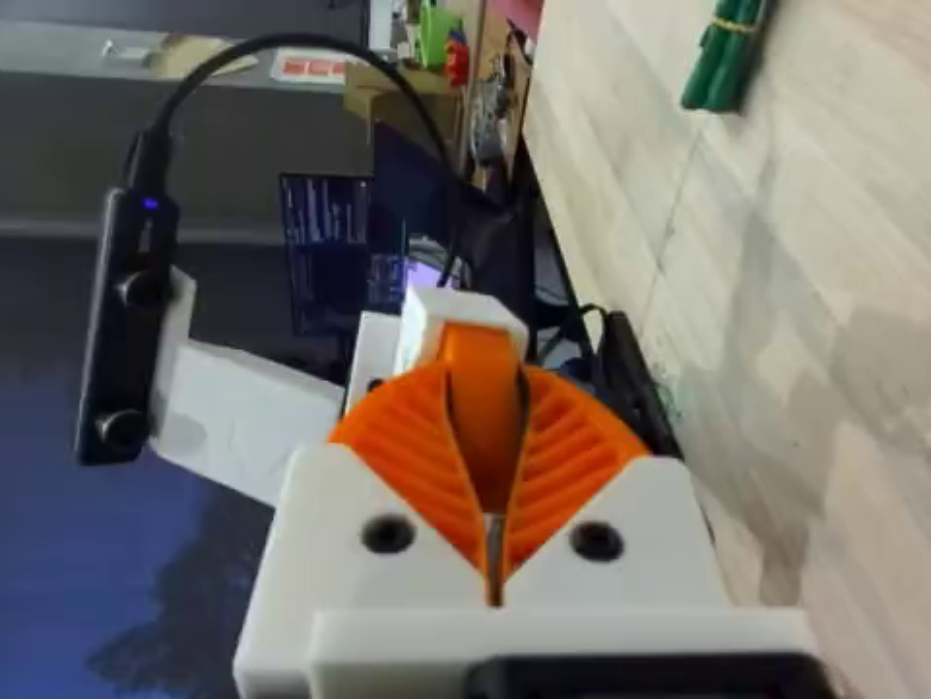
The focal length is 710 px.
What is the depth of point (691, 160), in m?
0.420
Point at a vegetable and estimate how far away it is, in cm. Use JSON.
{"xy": [724, 47], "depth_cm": 35.4}
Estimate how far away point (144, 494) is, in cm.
207.9
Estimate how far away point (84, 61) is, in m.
2.371
